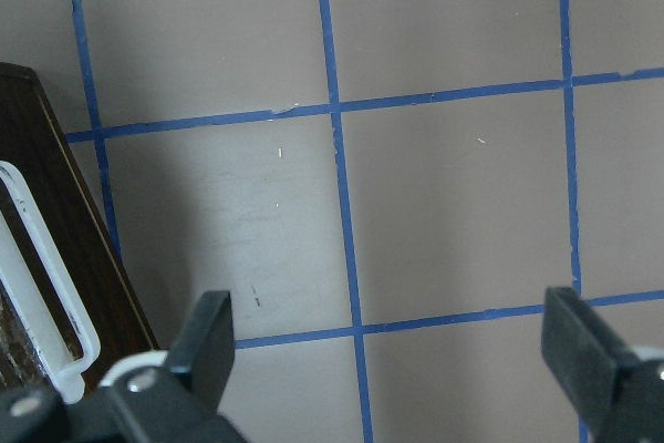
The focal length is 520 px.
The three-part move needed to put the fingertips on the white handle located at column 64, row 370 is 22.4 centimetres left, 14.7 centimetres down and 18.7 centimetres forward.
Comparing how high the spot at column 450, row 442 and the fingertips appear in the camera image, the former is lower.
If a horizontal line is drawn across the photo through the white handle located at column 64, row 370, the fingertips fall above it.
